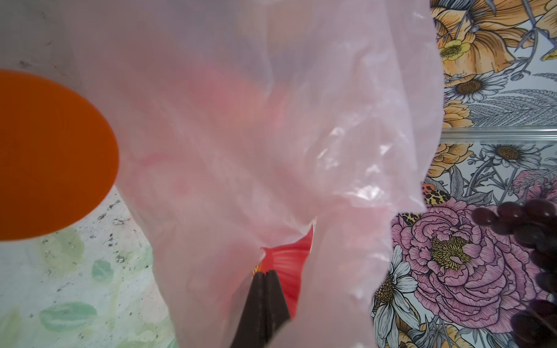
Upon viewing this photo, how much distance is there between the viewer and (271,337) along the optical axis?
6.3cm

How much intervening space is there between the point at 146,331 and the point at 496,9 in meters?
0.743

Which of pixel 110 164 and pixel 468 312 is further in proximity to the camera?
pixel 468 312

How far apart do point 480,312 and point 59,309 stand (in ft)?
2.905

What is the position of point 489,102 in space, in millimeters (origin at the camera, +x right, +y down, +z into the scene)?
(597, -191, 617)

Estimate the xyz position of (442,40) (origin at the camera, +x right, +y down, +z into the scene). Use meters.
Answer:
(0.375, -0.289, 0.487)

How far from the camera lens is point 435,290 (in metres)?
0.662

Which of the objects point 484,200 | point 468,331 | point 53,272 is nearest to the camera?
point 53,272

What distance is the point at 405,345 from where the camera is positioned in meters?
0.653

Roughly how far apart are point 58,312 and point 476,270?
895mm

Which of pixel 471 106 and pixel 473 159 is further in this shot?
pixel 473 159

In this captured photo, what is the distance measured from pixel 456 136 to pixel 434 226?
0.306 metres

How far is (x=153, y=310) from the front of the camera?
0.208 metres

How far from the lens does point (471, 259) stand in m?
0.649

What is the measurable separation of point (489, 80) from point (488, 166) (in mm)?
281

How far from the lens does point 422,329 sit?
64.7 centimetres

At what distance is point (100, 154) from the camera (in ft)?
0.249

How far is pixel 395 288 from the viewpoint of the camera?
709 mm

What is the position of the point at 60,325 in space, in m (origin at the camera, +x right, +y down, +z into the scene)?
(-0.167, 0.109, 0.149)

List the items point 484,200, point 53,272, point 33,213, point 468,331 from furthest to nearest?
point 484,200 → point 468,331 → point 53,272 → point 33,213

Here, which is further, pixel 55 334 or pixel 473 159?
pixel 473 159

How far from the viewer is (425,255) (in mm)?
702
